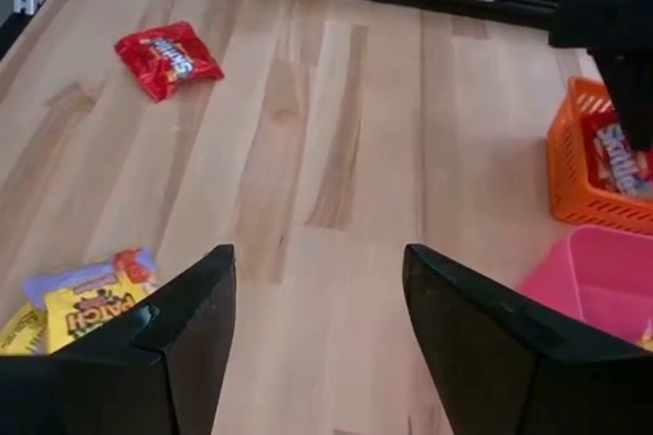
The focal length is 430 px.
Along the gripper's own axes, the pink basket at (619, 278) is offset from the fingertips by 8.5 inches right, 4.0 inches down and 6.2 inches forward.
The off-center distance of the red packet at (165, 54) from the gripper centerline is 4.8 inches left.
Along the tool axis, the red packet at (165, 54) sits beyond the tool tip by 11.7 inches.
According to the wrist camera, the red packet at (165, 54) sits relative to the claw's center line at 1.5 inches up.
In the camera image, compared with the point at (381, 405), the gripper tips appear higher.
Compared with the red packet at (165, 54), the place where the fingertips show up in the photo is lower.
